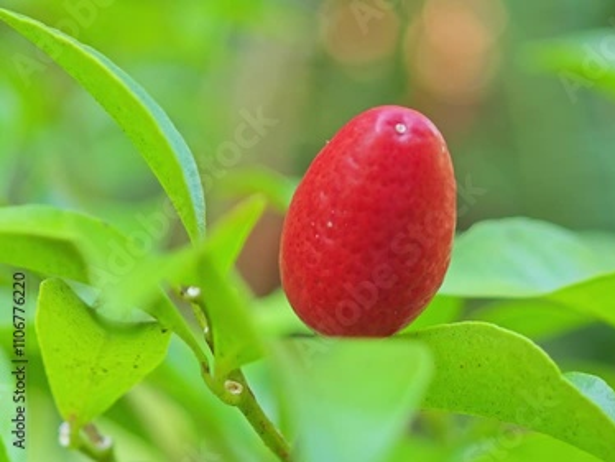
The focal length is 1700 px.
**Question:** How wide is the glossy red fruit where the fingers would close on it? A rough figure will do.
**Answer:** 10 millimeters

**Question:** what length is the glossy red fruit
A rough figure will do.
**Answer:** 14 millimeters

